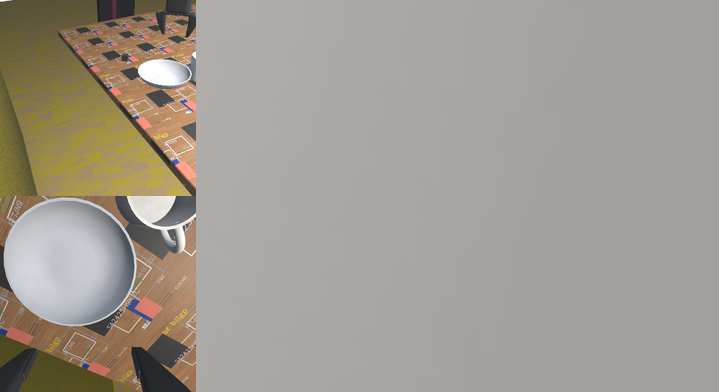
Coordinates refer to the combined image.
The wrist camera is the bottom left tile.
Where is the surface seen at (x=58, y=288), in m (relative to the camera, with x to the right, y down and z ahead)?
(-0.061, -0.008, 0.270)

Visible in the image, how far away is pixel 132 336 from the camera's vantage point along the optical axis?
31.7 cm

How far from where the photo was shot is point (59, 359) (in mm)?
769

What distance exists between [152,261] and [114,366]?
8.74 inches

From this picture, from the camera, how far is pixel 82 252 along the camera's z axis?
248mm

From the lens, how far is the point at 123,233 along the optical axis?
8.13 inches

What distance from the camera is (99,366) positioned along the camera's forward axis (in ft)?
1.13

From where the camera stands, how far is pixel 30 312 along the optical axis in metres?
0.29

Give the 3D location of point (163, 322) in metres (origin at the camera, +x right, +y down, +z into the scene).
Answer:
(0.119, 0.052, 0.306)

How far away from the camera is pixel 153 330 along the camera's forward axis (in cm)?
31.2

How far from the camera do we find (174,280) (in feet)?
0.90
